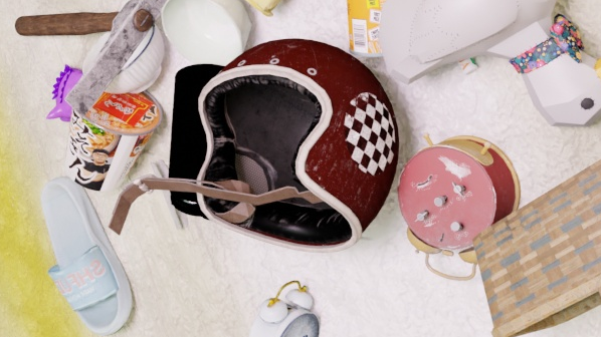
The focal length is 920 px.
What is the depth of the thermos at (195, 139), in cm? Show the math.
Opposite edges: (199, 64), (180, 211)
Physical span across the view ~ 18.6 cm
Apparent span = sqrt((199 - 180)**2 + (211 - 64)**2) = 148 px
Distance from the camera = focal length * physical span / apparent span = 920 * 18.6 / 148 = 115.6 cm
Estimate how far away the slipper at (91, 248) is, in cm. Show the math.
Opposite edges: (46, 183), (118, 331)
Physical span across the view ~ 24.0 cm
Apparent span = sqrt((118 - 46)**2 + (331 - 183)**2) = 165 px
Distance from the camera = focal length * physical span / apparent span = 920 * 24.0 / 165 = 133.8 cm
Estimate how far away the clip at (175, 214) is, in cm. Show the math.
Opposite edges: (154, 160), (185, 227)
Physical span across the view ~ 10.0 cm
Apparent span = sqrt((185 - 154)**2 + (227 - 160)**2) = 74 px
Distance from the camera = focal length * physical span / apparent span = 920 * 10.0 / 74 = 124.3 cm
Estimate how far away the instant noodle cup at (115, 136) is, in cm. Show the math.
Opposite edges: (106, 92), (106, 191)
Physical span across the view ~ 13.6 cm
Apparent span = 191 - 92 = 99 px
Distance from the camera = focal length * physical span / apparent span = 920 * 13.6 / 99 = 126.4 cm
